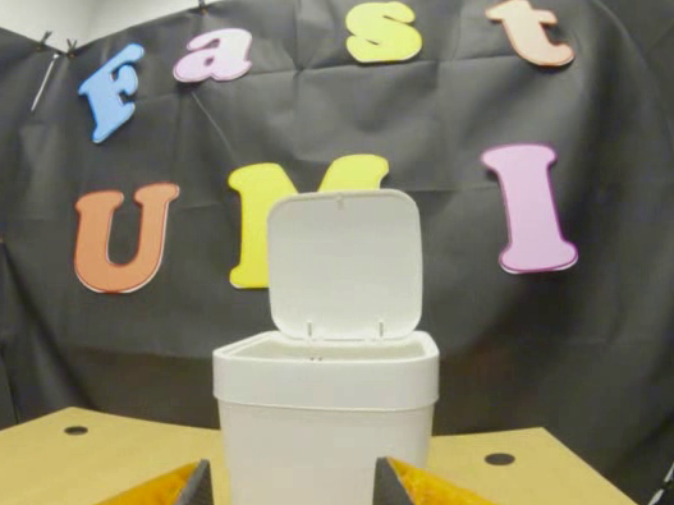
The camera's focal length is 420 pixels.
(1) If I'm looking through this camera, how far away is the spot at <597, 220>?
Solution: 73.5 cm
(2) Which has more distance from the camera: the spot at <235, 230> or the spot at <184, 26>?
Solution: the spot at <184, 26>
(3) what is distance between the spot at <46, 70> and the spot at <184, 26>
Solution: 51.6 cm
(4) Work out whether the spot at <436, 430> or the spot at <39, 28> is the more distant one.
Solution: the spot at <39, 28>
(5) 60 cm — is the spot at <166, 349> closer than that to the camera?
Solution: no
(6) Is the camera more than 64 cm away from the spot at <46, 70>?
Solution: yes
